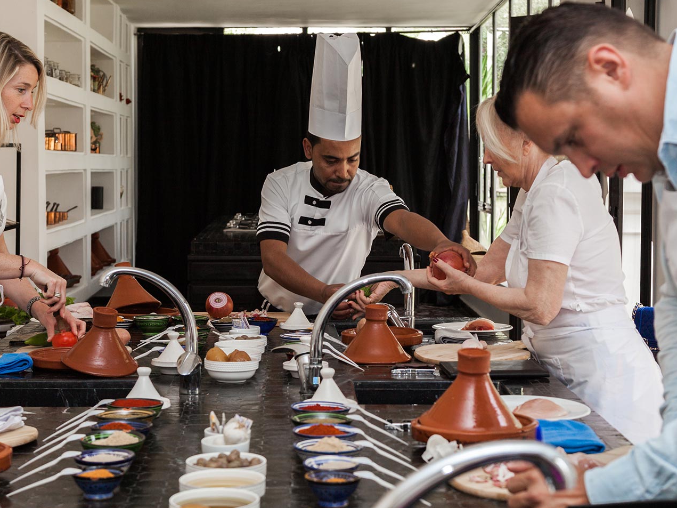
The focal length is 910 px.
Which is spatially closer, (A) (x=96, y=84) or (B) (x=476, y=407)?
(B) (x=476, y=407)

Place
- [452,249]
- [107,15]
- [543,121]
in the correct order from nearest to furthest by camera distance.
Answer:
1. [543,121]
2. [452,249]
3. [107,15]

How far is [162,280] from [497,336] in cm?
121

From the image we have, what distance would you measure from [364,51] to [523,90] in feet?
26.8

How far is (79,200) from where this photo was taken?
23.6ft

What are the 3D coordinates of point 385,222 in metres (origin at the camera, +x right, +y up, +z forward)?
(0.20, 0.13, 3.73)

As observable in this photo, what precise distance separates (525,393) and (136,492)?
1049mm

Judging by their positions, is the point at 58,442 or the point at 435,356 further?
the point at 435,356

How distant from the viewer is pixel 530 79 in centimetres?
106

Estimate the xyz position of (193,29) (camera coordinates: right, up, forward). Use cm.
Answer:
(-148, 229, 936)

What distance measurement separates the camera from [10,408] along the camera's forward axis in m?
1.86

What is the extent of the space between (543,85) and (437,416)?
80cm

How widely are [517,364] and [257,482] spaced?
1169mm

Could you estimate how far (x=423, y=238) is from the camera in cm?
349

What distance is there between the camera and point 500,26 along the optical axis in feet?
25.0

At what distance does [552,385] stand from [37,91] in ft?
6.00

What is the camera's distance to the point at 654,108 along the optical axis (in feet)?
3.38

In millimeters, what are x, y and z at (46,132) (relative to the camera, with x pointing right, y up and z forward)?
(-1987, 828, 6318)

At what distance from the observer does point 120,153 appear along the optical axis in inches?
343

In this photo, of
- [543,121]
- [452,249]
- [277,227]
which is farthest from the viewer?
[277,227]

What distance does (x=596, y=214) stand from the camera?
2430 millimetres

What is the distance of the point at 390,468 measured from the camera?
1585mm

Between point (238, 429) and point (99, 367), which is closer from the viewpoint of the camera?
point (238, 429)
